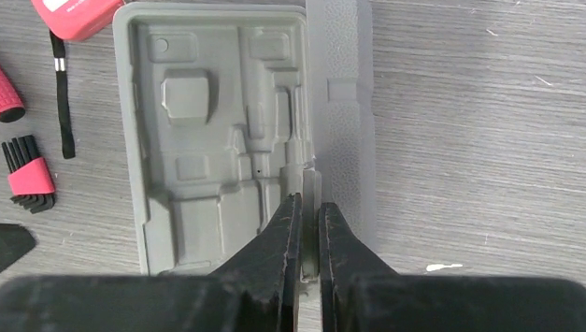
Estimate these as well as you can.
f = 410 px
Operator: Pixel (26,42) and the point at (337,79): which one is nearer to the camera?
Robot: The point at (337,79)
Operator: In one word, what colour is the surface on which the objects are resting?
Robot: Grey
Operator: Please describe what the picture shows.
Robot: A dark two-fingered gripper is positioned over the edge of an open grey plastic case with molded compartments, with several red and black items lying to its left.
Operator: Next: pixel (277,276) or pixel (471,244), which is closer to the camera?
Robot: Pixel (277,276)
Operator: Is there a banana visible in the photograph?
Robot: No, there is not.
